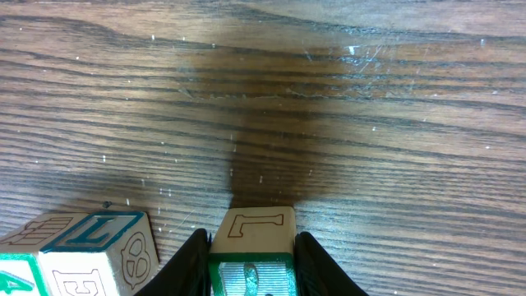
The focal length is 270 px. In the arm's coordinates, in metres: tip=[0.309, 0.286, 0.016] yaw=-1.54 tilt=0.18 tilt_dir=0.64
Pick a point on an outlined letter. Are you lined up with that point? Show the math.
Outlined letter: pixel (256, 224)
Spot straight below the gripper: (260, 244)
Error right in the picture ≈ -0.003 m
Error up in the picture ≈ 0.004 m
Picture right, in the arm's axes = (cos(yaw), sin(yaw)) = (cos(-1.54), sin(-1.54)) = (0.031, -1.000)
Picture up, in the arm's axes = (-sin(yaw), cos(yaw)) = (1.000, 0.031)
Move = error right × picture right + error up × picture up = -0.003 × (0.031, -1.000) + 0.004 × (1.000, 0.031) = (0.004, 0.003) m
Target = tip + move = (0.309, 0.286) + (0.004, 0.003) = (0.313, 0.289) m
Distance to move = √(0.004² + 0.003²) = 0.005 m
Lined up (within 0.02 m)? 0.005 < 0.02, so yes
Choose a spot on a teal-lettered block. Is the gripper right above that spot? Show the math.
Teal-lettered block: pixel (91, 239)
Spot straight below the gripper: (260, 244)
Error right in the picture ≈ -0.068 m
Error up in the picture ≈ -0.005 m
Picture right, in the arm's axes = (cos(yaw), sin(yaw)) = (cos(-1.54), sin(-1.54)) = (0.031, -1.000)
Picture up, in the arm's axes = (-sin(yaw), cos(yaw)) = (1.000, 0.031)
Move = error right × picture right + error up × picture up = -0.068 × (0.031, -1.000) + (-0.005) × (1.000, 0.031) = (-0.007, 0.068) m
Target = tip + move = (0.309, 0.286) + (-0.007, 0.068) = (0.302, 0.354) m
Distance to move = √((-0.007)² + 0.068²) = 0.068 m
Lined up (within 0.02 m)? 0.068 ≥ 0.02, so no
